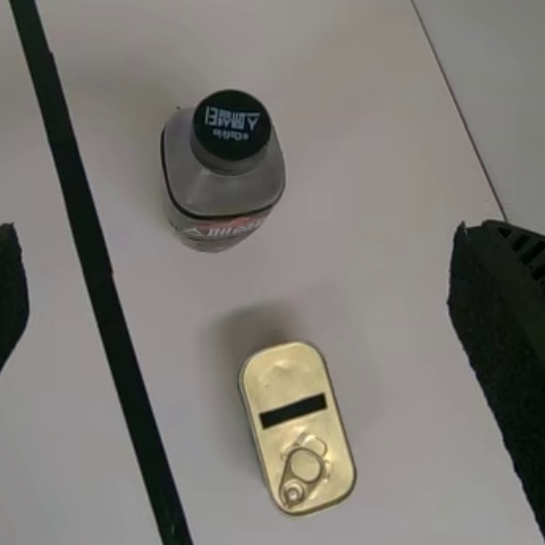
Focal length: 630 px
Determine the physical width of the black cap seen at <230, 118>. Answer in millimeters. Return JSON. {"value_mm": 38}
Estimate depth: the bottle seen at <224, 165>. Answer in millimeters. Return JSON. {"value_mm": 306}
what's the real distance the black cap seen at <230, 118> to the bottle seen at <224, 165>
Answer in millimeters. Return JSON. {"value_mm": 23}
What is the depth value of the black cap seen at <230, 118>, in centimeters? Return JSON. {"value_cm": 30.5}
